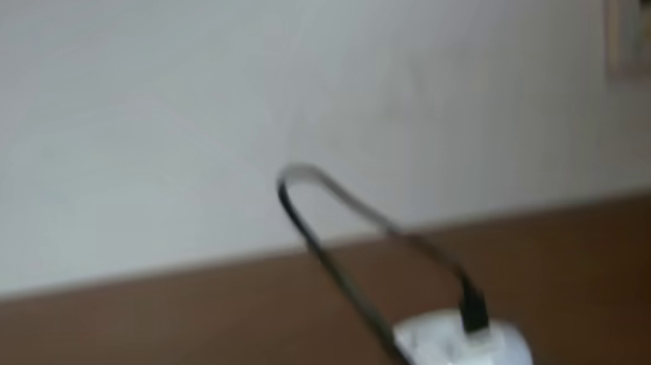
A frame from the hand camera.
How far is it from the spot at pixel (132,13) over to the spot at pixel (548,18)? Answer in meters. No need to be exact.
Approximately 0.42 m.
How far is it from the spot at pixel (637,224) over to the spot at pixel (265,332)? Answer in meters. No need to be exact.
Approximately 0.37 m.
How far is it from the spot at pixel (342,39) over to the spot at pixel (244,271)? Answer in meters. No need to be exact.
Approximately 0.26 m.
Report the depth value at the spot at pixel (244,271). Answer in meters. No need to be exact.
Approximately 0.61 m.
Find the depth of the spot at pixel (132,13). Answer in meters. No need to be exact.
Approximately 0.56 m.
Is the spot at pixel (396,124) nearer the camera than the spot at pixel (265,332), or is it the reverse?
The spot at pixel (265,332).
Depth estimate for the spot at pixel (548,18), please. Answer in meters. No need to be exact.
Approximately 0.59 m.
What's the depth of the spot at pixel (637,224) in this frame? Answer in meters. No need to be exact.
Approximately 0.58 m.
